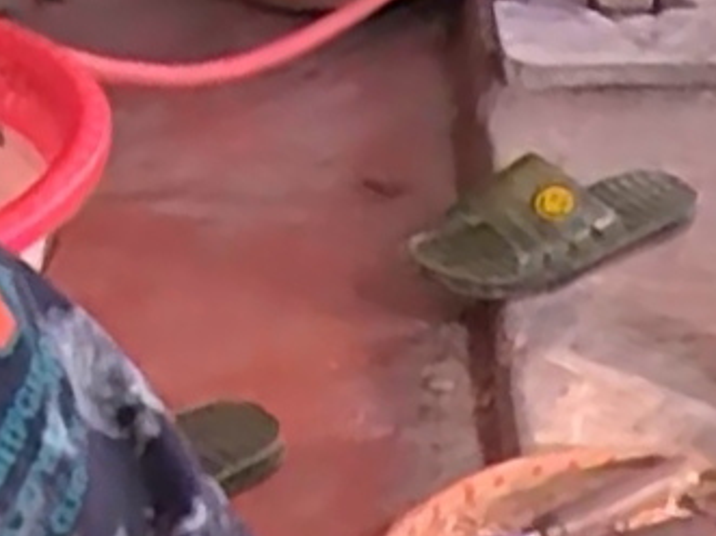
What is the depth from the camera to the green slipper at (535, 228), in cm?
107.3
